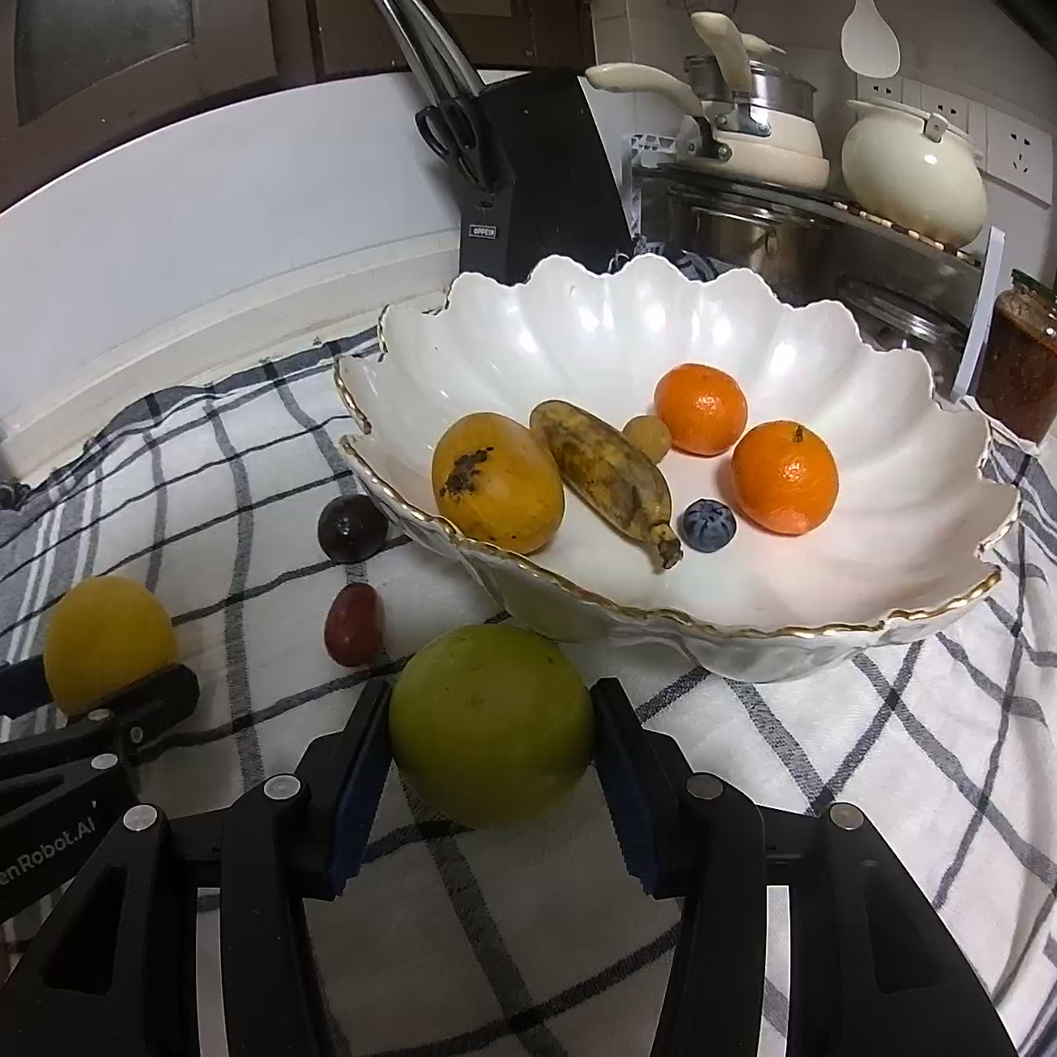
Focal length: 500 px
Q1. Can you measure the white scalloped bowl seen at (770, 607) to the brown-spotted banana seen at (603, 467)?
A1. 79 millimeters

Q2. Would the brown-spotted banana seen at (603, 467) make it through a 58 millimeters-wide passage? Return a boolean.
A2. true

